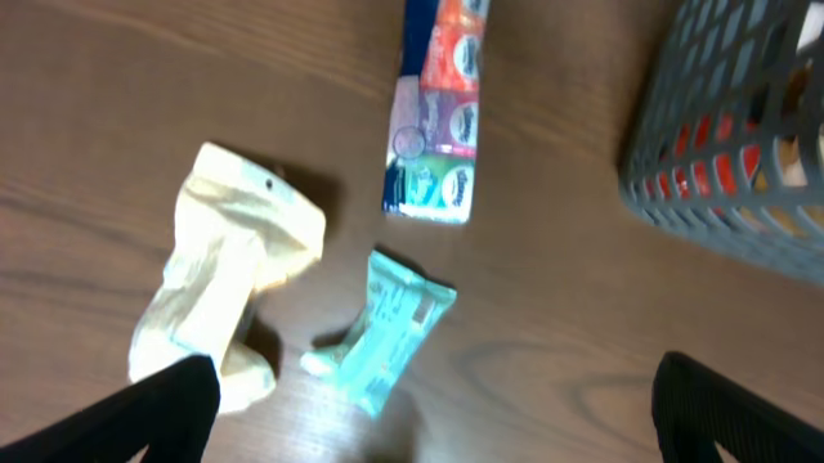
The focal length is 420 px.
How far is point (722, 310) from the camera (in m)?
0.403
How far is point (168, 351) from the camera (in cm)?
35.4
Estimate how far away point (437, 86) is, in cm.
34.1
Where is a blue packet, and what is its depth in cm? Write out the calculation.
Position in the image: (358, 365)
Edges: (337, 390), (415, 272)
Span in the image = √((415 − 337)² + (390 − 272)²) = 141 px
True span ≈ 12.5 cm
Depth = focal length × true span ÷ span in the image = 420 × 12.5 ÷ 141 = 37.2 cm
